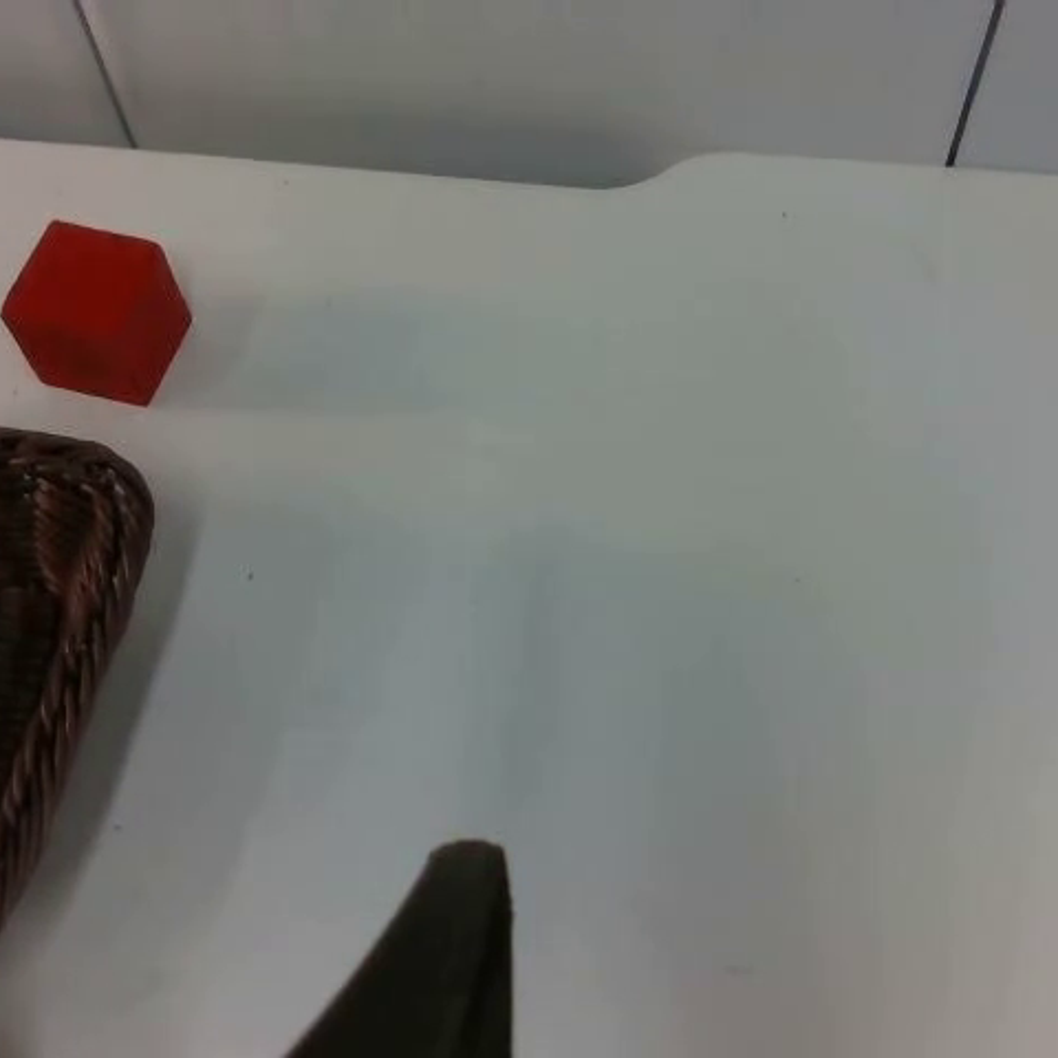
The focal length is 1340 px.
the red cube at (93, 311) width:
71 millimeters
